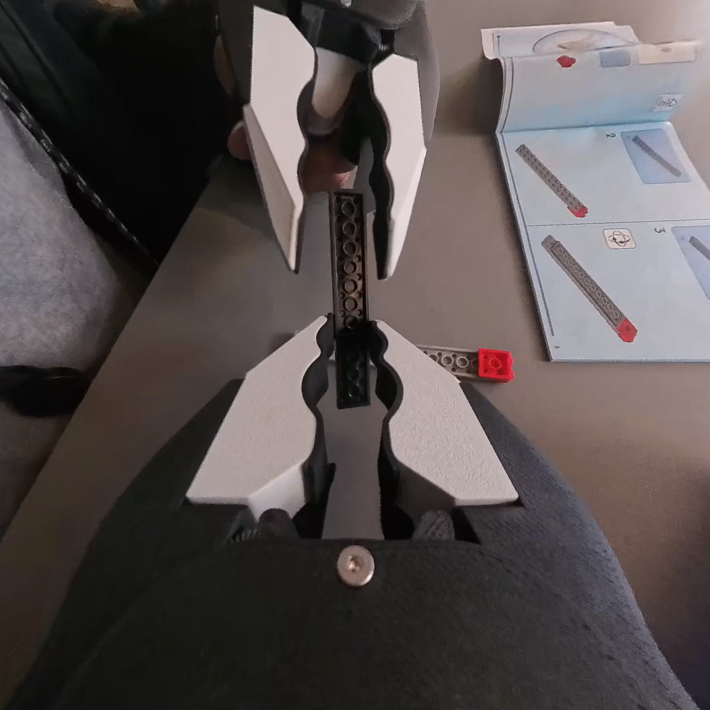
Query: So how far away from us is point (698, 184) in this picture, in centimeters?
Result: 21.0cm.
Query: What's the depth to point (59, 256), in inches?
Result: 7.3in.
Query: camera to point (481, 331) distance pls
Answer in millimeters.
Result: 182mm.
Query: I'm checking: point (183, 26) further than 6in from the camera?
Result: Yes.
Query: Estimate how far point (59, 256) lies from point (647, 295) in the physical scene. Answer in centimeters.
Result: 34.5cm.
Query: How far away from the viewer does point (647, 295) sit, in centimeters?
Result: 18.1cm.
